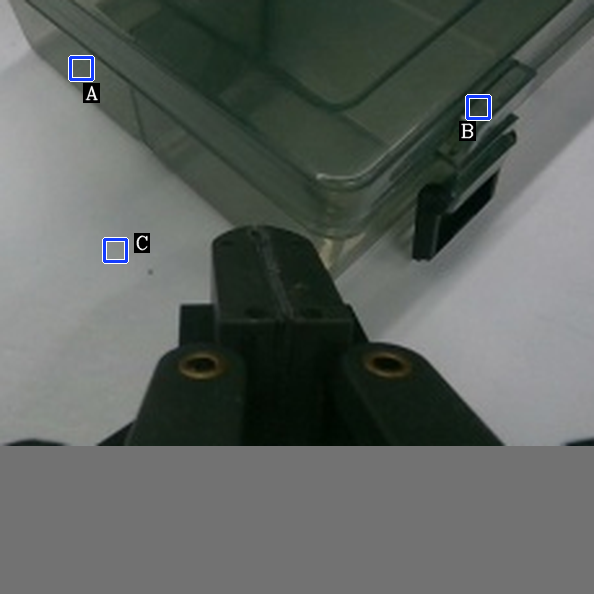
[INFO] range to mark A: 15 centimetres
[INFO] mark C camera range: 14 centimetres
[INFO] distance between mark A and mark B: 10 centimetres
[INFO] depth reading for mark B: 12 centimetres
